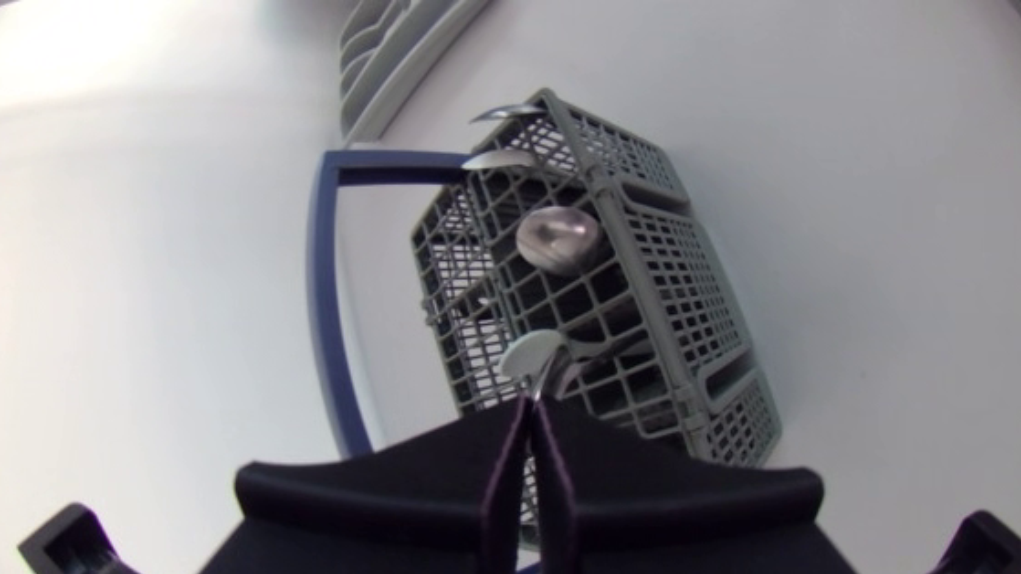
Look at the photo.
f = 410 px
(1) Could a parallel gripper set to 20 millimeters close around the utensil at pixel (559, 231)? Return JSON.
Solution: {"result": false}
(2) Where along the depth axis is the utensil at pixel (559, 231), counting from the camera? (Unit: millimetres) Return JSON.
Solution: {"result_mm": 158}
